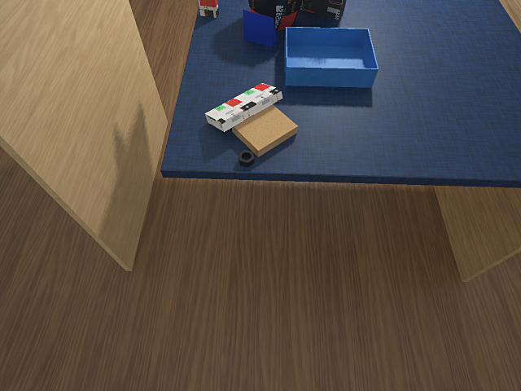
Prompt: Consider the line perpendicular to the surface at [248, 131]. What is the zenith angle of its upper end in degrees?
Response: 0

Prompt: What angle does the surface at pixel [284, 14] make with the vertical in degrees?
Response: 10

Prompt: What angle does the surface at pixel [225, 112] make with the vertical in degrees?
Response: 69

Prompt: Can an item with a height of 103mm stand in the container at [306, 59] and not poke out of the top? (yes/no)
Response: No.

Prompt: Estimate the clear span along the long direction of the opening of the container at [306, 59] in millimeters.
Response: 220

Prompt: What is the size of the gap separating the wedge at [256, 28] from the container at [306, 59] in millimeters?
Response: 29

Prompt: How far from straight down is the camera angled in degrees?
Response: 32

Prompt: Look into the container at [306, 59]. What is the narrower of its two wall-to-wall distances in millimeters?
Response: 165

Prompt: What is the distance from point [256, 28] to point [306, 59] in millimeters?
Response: 164

